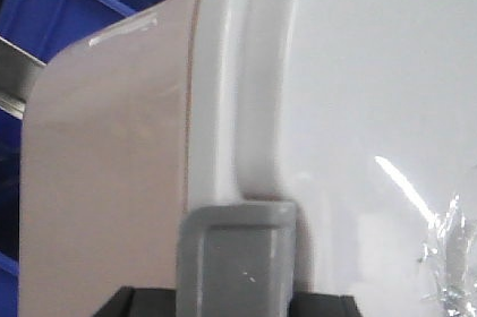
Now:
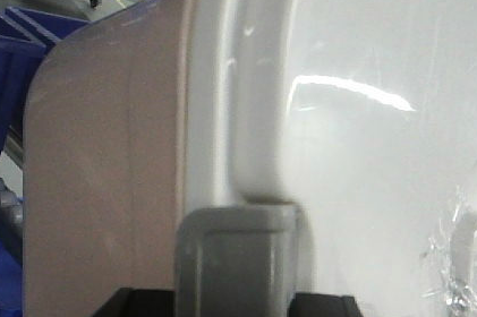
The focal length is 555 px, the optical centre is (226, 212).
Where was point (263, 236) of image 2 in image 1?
[264, 232]
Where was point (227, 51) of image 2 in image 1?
[229, 52]
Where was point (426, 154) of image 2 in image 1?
[424, 158]
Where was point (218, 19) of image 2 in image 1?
[222, 19]
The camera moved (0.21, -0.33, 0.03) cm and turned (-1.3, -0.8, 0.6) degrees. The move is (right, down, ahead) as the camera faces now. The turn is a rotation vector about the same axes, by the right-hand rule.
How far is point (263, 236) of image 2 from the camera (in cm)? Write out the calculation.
Same point in image 1: (264, 232)
Lens distortion: small
With the camera's turn undone = (264, 232) rotated by (1.3, 0.8, -0.6) degrees = (272, 219)
Shift in y = 219 - 236 = -17 px
Pixels from centre = 219 - 212 = 7 px
Depth = (focal length × move down - pixels from centre × move ahead) / shift = (555 × (-0.33) - 7 × 0.03) / (-17) = (-183.15 - 0.21) / (-17) = -183.36 / (-17) = 10.8 cm
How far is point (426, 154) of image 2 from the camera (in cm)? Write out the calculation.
Same point in image 1: (424, 158)
Lens distortion: small
With the camera's turn undone = (424, 158) rotated by (1.3, 0.8, -0.6) degrees = (433, 143)
Shift in y = 143 - 154 = -11 px
Pixels from centre = 143 - 212 = -69 px
Depth = (focal length × move down - pixels from centre × move ahead) / shift = (555 × (-0.33) - (-69) × 0.03) / (-11) = (-183.15 - (-2.07)) / (-11) = -181.08 / (-11) = 16.5 cm
